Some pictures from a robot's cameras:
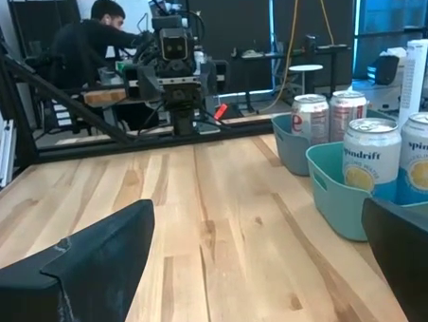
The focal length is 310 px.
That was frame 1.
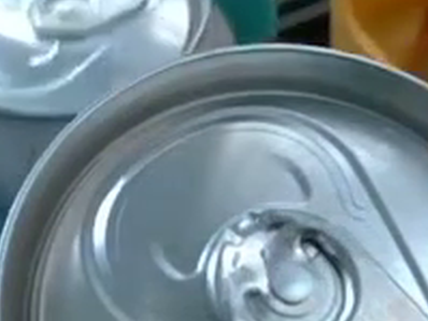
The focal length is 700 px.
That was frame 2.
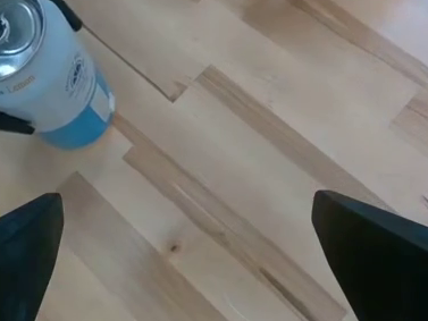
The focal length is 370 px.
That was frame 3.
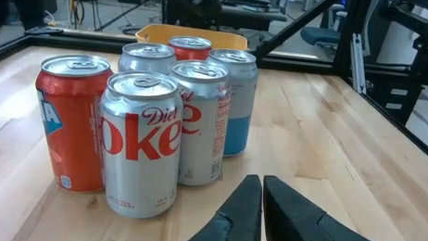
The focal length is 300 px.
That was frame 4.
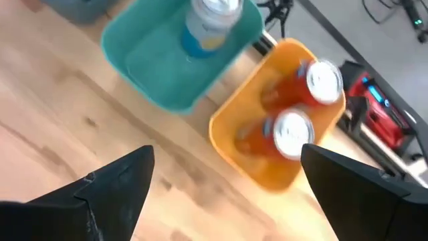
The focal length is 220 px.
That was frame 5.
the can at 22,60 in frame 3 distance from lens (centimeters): 16.7
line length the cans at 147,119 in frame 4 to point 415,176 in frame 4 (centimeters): 35.9
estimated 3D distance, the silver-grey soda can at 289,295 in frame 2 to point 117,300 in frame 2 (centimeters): 1.8
